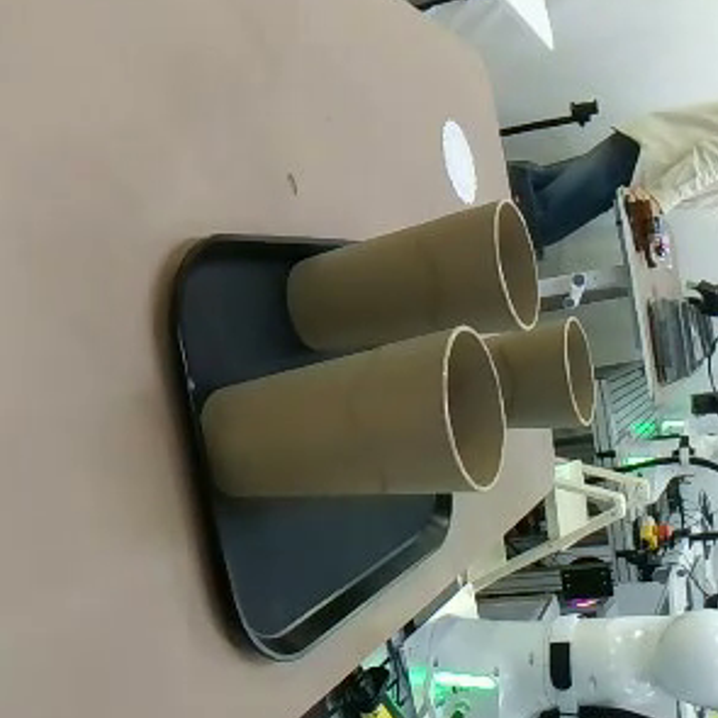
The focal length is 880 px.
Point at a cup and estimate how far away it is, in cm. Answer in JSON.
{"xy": [463, 268], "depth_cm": 51.5}
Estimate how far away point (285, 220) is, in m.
0.597
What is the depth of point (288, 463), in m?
0.449
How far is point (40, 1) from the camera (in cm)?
36.6
